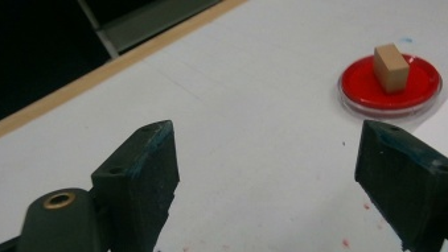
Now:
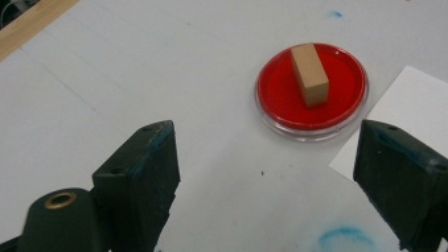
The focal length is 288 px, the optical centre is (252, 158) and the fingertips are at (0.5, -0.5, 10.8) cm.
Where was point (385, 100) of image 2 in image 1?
out of view
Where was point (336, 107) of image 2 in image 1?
[412, 95]
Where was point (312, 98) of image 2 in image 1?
[393, 83]
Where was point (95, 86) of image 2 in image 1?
[199, 83]
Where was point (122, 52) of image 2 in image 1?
[222, 62]
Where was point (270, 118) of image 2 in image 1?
[351, 100]
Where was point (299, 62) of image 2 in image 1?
[382, 54]
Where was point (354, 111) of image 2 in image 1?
[429, 99]
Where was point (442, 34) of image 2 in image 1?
out of view
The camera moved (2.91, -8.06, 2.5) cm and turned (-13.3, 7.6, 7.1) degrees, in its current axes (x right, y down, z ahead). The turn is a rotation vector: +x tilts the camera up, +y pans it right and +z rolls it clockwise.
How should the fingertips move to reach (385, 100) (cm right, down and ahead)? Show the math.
Same point in image 1: out of view, so can't triangulate
Depth by eye ≈ 20.2 cm
Right of the camera = (x − centre x) × depth ÷ focal length = (385 − 252) × 20.2 ÷ 288 = 9.3 cm
Down from the camera = (y − centre y) × depth ÷ focal length = (100 − 158) × 20.2 ÷ 288 = -4.1 cm
Offset = (right, down, depth) − fingertips = (9.3, -4.1, 20.2) − (0.5, -0.5, 10.8) = (8.8, -3.6, 9.4) cm
Between the fingers? no
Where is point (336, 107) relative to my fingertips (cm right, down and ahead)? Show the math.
Same point in image 1: (412, 95)
Lens distortion: small
Corrected for the turn = (412, 95) rotated by (13.3, -7.6, -7.1) degrees = (363, 8)
Parallax in y = 8 − 107 = -99 px
Pixels from centre = 8 − 158 = -150 px
Depth = (focal length × move down − pixels from centre × move ahead) ÷ parallax = (288 × (-8.06) − (-150) × 2.5) ÷ (-99) = (-2321.28 − (-375)) ÷ (-99) = -1946.28 ÷ (-99) = 19.7 cm
Right of the camera = (x − centre x) × depth ÷ focal length = (336 − 252) × 19.7 ÷ 288 = 5.7 cm
Down from the camera = (y − centre y) × depth ÷ focal length = (107 − 158) × 19.7 ÷ 288 = -3.5 cm
Offset = (right, down, depth) − fingertips = (5.7, -3.5, 19.7) − (0.5, -0.5, 10.8) = (5.2, -3.0, 8.9) cm
Between the fingers? no
